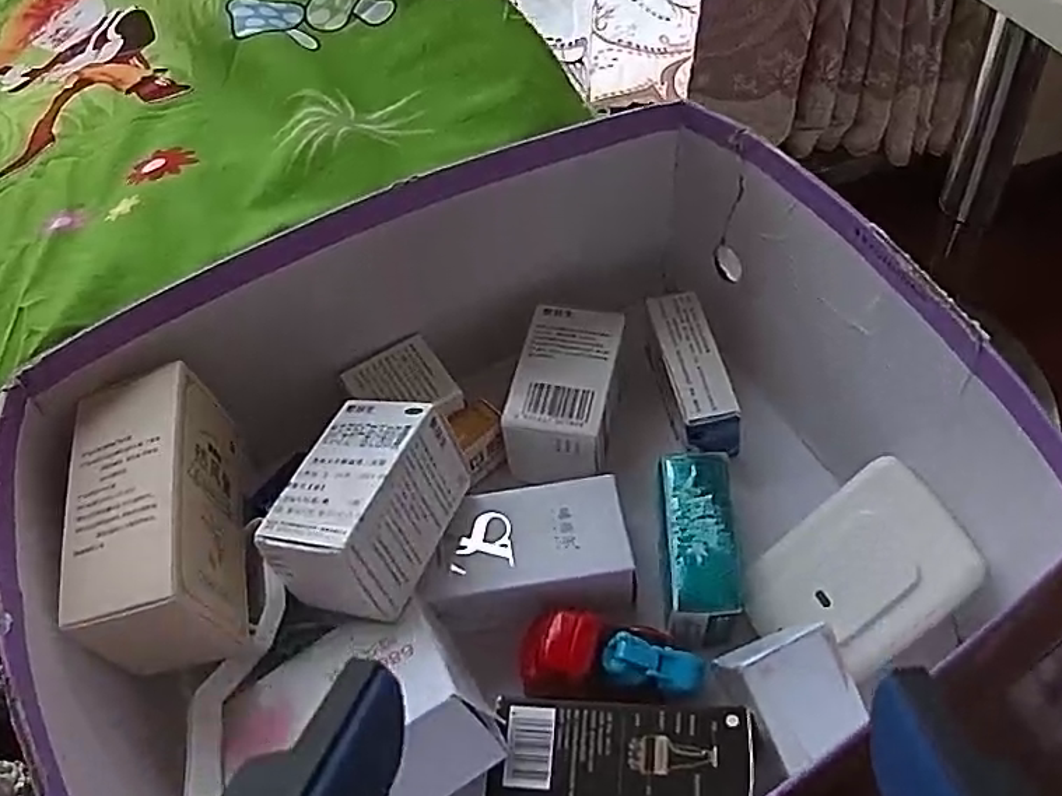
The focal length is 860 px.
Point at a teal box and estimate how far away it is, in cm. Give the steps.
Pixel: (693, 481)
Endpoints: (695, 452), (705, 645)
Size in pixels = √((705 − 695)² + (645 − 452)²) = 193 px
True size ≈ 7.5 cm
Depth = focal length × true size / size in pixels = 860 × 7.5 / 193 = 33.4 cm
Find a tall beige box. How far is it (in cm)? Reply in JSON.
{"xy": [156, 539], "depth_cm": 24.0}
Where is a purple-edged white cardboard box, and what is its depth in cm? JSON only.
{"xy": [855, 361], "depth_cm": 33.0}
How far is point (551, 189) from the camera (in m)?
0.340
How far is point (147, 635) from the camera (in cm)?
24.0
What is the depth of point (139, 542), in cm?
24.0
